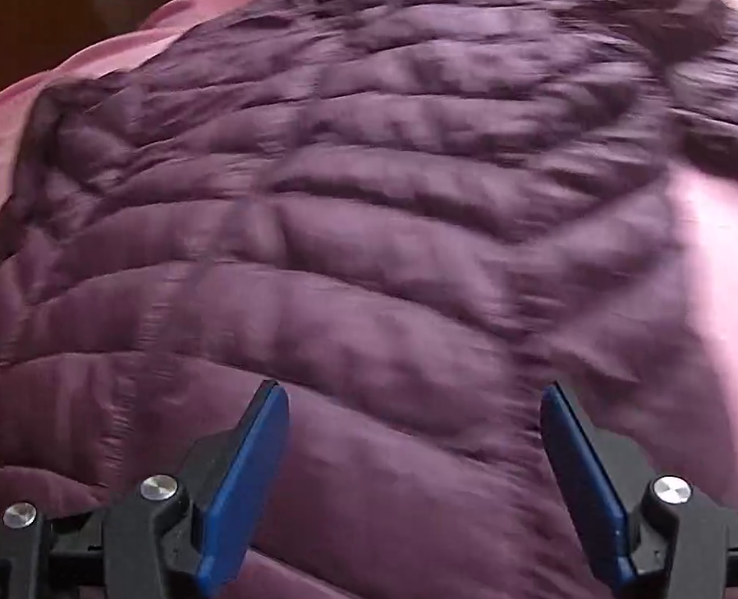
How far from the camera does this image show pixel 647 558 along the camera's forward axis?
0.199ft

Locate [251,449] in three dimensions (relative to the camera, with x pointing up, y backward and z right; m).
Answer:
(-0.030, -0.098, -0.024)

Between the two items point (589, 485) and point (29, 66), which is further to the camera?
point (29, 66)

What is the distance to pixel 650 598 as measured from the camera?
2.18 inches

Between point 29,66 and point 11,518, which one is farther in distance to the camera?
point 29,66

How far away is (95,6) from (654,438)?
6.695 ft

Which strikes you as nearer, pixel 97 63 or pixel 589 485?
pixel 589 485

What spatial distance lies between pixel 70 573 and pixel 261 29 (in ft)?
1.672

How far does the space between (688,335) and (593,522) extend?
146mm

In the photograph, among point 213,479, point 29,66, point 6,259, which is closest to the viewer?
point 213,479

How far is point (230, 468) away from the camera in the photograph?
3.50 inches

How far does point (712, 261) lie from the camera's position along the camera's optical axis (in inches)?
7.94

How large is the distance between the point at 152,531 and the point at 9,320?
0.320 meters

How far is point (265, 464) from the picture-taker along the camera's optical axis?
0.105 metres

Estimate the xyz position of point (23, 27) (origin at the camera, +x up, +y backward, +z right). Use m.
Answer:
(0.837, -1.175, -1.127)

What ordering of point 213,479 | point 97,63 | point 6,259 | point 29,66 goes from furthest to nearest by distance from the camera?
1. point 29,66
2. point 97,63
3. point 6,259
4. point 213,479

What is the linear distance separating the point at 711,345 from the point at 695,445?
1.82 inches

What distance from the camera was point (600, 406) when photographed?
0.180 m

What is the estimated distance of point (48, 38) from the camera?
50.55 inches

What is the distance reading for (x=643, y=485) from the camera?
75 mm

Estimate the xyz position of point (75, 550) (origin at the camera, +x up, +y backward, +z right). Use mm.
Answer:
(-42, -67, -49)

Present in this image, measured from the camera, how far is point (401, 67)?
325 mm

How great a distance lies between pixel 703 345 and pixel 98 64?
2.909ft
